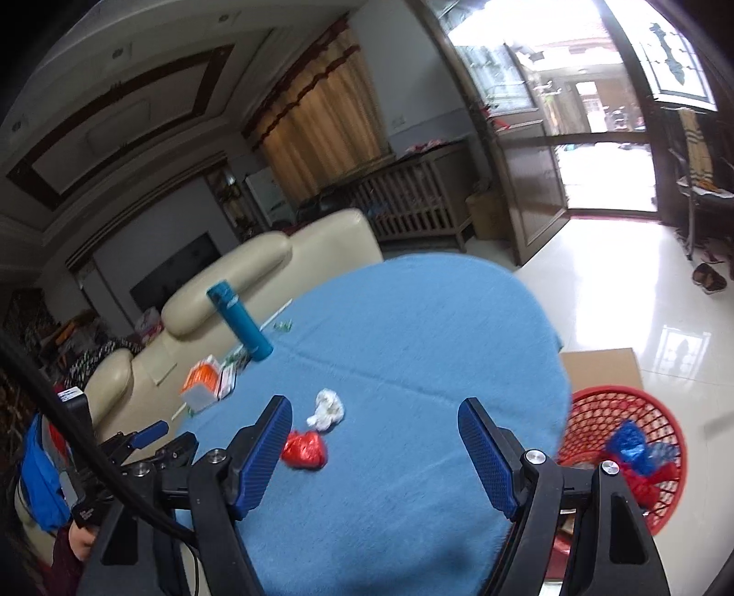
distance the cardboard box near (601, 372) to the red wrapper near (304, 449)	1.8 feet
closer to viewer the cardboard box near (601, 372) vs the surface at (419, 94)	the cardboard box near (601, 372)
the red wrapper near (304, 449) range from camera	1.1 feet
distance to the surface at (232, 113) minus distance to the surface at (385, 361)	8.8 feet
